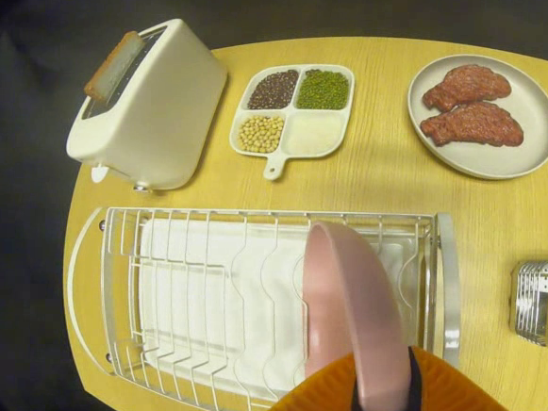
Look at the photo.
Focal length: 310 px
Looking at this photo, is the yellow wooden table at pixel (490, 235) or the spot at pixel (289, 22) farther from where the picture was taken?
the spot at pixel (289, 22)
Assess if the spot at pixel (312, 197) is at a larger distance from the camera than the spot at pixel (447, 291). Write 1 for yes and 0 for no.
1
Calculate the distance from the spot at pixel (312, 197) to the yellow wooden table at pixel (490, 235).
roughly 207 mm
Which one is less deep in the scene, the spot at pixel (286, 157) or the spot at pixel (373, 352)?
the spot at pixel (373, 352)
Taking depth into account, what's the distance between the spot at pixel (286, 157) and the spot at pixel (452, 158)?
roughly 189 mm
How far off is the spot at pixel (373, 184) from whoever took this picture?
roughly 331 mm
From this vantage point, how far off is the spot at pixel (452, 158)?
roughly 297 mm
